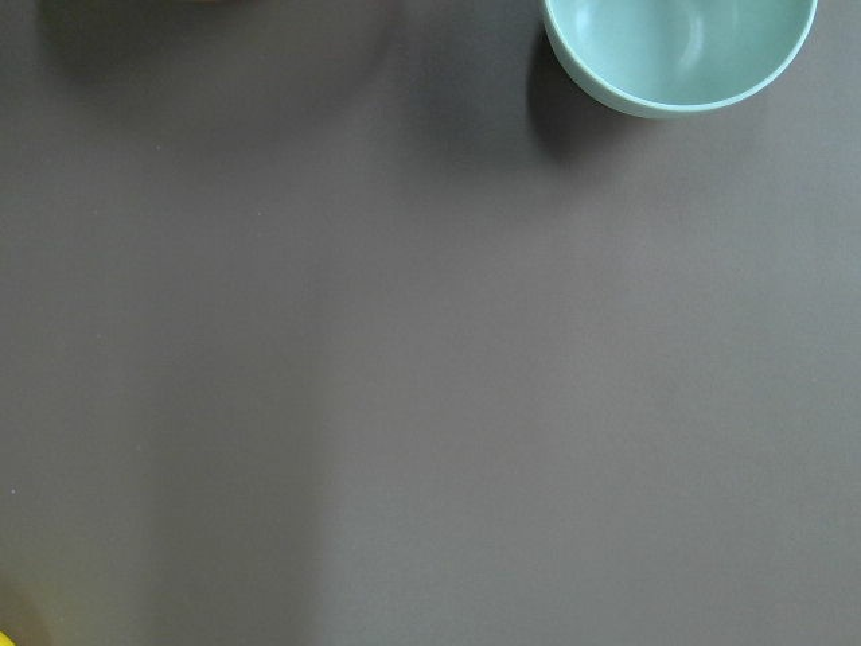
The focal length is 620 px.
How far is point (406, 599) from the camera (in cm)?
33.5
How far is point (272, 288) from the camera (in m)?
0.339
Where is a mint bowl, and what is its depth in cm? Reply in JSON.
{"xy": [680, 46], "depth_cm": 33.9}
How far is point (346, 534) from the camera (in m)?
0.335
